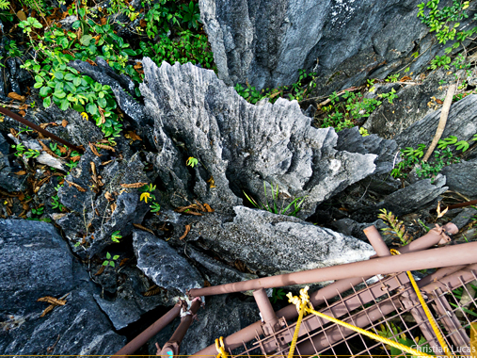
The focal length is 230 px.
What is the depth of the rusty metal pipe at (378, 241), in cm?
188.3
